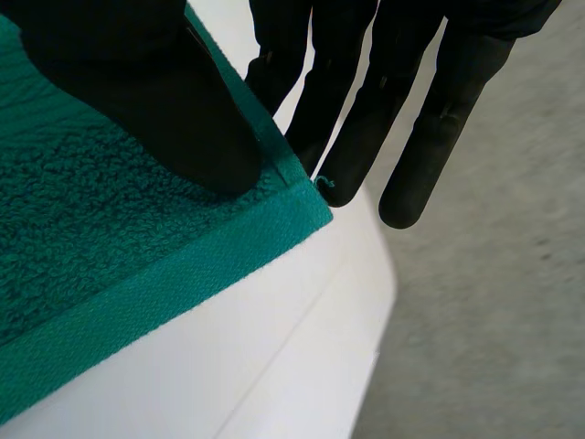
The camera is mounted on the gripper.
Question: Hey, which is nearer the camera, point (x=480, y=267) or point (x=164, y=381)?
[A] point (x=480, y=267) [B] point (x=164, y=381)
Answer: [B]

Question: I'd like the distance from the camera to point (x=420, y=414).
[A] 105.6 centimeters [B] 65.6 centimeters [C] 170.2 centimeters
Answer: [B]

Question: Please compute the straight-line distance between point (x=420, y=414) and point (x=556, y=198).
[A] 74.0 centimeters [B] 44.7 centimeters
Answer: [B]

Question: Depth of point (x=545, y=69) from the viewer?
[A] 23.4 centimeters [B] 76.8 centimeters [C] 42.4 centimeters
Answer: [C]

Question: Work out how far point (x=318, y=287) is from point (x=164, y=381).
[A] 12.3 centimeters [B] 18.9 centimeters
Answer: [B]

